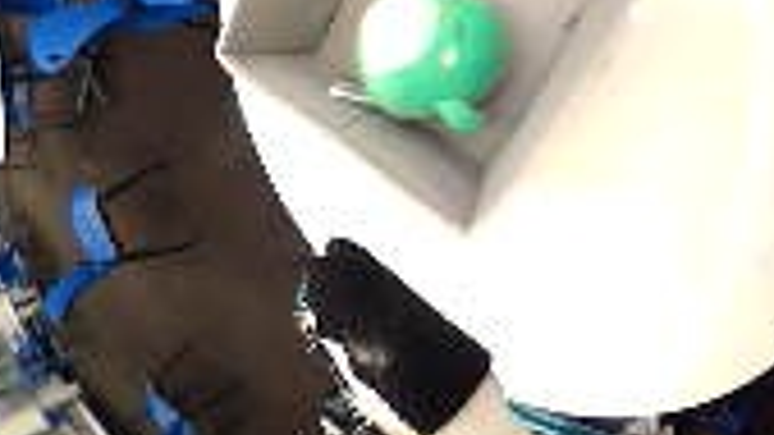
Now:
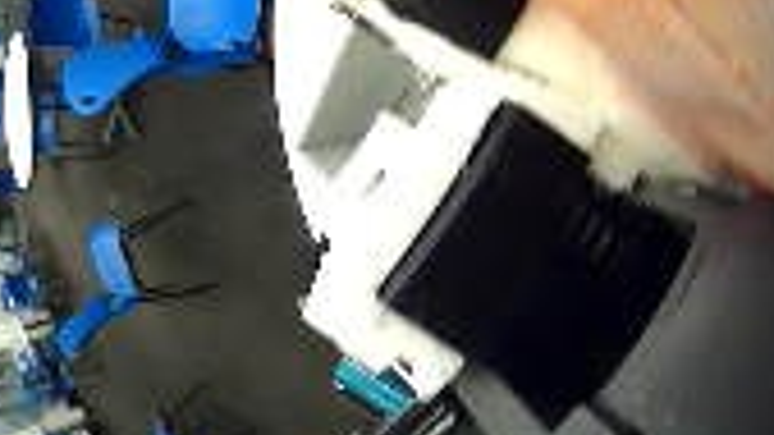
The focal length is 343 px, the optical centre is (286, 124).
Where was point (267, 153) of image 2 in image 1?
[227, 107]
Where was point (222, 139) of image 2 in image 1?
[190, 98]
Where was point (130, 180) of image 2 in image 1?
[102, 145]
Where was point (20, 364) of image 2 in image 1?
[13, 344]
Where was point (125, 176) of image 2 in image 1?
[98, 141]
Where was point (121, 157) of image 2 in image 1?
[92, 123]
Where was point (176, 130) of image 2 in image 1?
[145, 92]
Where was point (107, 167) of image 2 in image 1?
[80, 133]
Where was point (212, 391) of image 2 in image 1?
[197, 348]
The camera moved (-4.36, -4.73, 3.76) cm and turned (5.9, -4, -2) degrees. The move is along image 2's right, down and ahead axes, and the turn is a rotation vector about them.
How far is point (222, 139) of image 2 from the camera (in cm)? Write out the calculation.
In image 1: (190, 98)
Lens distortion: small
With the camera's turn undone = (190, 98) rotated by (-5.9, 4, 2) degrees = (216, 131)
Disparity in y = 131 − 139 = -8 px, too small to triangulate
Depth ≈ 176.3 cm
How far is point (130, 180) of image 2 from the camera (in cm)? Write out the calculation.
In image 1: (102, 145)
Lens distortion: too large to triangulate
Depth ≈ 238.6 cm
